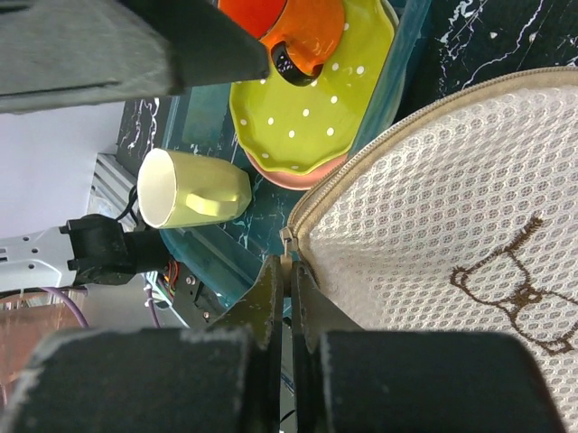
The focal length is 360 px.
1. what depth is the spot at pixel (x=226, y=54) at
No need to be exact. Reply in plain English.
Estimated at 0.15 meters.
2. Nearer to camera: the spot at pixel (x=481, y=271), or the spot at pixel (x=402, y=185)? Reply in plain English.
Going with the spot at pixel (x=402, y=185).
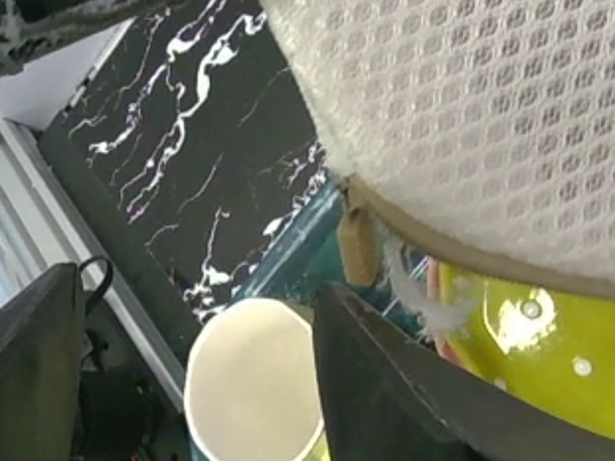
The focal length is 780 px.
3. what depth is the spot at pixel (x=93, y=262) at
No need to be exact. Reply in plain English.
Estimated at 0.57 meters.
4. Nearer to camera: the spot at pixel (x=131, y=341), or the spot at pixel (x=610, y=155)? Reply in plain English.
Going with the spot at pixel (x=610, y=155).
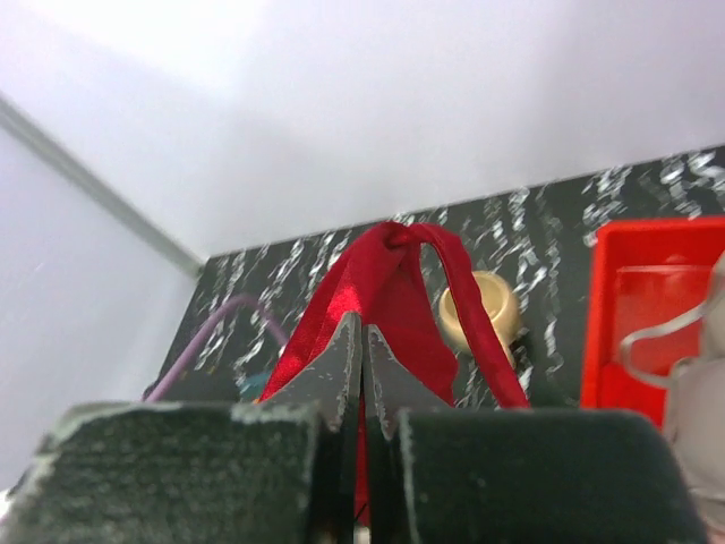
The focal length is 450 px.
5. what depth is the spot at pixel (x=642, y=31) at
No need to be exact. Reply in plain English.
Estimated at 0.53 meters.
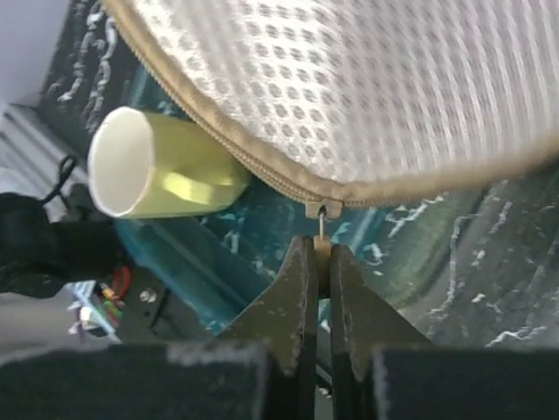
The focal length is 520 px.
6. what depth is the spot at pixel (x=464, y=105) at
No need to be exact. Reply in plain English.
Estimated at 0.12 meters.
